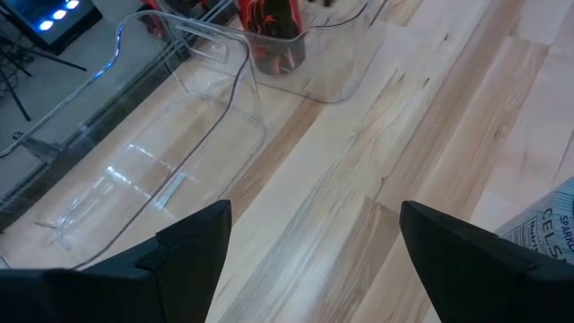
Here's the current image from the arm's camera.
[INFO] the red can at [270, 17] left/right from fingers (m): 0.031 to the left
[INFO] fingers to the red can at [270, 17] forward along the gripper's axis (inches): 9.4
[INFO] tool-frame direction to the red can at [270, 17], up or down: up
